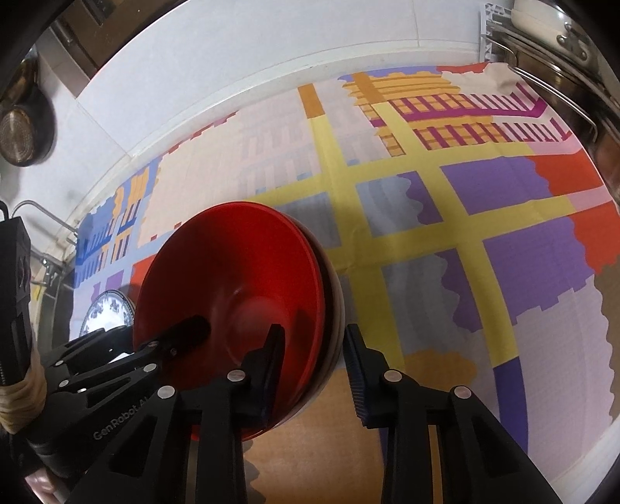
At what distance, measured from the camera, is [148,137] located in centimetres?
32.3

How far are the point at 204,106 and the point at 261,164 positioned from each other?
0.670 feet

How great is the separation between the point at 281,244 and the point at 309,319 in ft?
0.136

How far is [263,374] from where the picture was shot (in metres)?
0.081

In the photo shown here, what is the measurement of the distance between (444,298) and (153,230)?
1.134 ft

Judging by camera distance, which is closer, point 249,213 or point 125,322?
point 249,213

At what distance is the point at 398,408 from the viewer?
0.061m

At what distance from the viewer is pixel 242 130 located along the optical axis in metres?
0.297

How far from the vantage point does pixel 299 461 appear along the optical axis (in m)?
0.128

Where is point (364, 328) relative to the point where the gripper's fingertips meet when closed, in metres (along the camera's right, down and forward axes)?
(0.034, 0.005, 0.027)

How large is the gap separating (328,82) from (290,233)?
1.061 ft

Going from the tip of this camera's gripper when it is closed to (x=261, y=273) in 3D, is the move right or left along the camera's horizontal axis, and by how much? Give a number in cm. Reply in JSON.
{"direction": "left", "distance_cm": 3.4}

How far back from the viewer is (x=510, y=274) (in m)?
0.137

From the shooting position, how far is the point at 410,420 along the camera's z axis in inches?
2.14

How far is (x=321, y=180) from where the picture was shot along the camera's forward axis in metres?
0.220

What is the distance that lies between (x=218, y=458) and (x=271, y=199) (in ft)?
0.718

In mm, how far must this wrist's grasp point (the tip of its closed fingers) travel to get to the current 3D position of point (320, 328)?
45

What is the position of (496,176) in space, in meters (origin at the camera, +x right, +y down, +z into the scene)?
(0.179, -0.089, 0.170)

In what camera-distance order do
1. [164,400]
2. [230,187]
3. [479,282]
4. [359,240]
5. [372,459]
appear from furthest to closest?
[230,187] → [359,240] → [479,282] → [372,459] → [164,400]

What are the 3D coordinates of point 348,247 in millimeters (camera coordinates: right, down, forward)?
(27, -15, 184)

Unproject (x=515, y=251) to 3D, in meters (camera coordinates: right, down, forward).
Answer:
(0.162, -0.012, 0.142)

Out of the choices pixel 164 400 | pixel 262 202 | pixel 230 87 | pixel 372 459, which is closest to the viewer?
pixel 164 400

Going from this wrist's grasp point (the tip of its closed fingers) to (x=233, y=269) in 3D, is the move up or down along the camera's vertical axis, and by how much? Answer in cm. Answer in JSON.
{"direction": "up", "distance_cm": 3.5}

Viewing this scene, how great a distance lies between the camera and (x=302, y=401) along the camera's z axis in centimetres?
8.5

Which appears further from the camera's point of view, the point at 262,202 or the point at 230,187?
the point at 230,187

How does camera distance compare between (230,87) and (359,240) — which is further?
(230,87)

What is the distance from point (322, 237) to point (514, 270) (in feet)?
0.530
